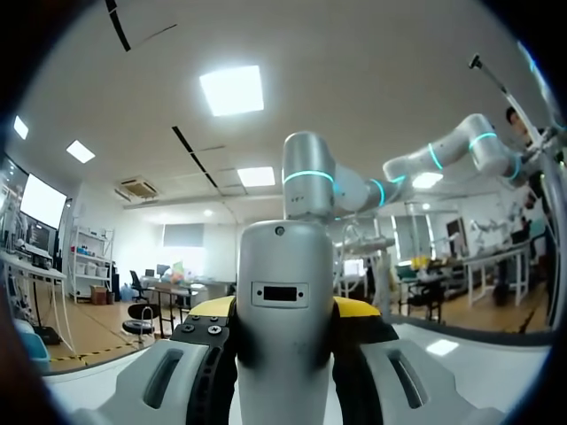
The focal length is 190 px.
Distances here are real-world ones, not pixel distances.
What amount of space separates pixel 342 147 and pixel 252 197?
211.7 centimetres

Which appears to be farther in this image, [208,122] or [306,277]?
[208,122]

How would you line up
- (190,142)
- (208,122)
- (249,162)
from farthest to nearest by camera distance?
(249,162) > (190,142) > (208,122)

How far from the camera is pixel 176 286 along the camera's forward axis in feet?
5.222

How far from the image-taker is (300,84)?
1.546 meters

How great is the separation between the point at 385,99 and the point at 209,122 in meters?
2.114

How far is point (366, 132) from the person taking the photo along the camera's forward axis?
7.272 ft

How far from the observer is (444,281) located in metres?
1.501

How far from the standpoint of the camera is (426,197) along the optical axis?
3946 mm

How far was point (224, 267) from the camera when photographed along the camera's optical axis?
4405 mm

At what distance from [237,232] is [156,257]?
2677 millimetres

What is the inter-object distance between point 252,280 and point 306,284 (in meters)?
0.024

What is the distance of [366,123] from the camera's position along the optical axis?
2.054 meters

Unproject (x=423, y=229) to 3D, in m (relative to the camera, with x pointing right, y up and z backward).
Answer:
(3.504, -0.269, -3.931)

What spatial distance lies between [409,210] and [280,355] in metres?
5.219

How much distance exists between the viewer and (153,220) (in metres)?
4.454

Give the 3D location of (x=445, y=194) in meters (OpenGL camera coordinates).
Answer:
(4.218, 0.673, -3.708)

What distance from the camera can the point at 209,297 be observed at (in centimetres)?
419.0

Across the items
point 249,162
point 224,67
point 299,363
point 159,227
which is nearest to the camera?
point 299,363

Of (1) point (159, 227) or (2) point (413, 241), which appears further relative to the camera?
(1) point (159, 227)

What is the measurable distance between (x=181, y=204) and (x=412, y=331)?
4523mm

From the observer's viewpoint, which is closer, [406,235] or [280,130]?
[280,130]

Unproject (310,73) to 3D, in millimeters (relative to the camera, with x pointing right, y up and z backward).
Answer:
(218, 1419, -1417)
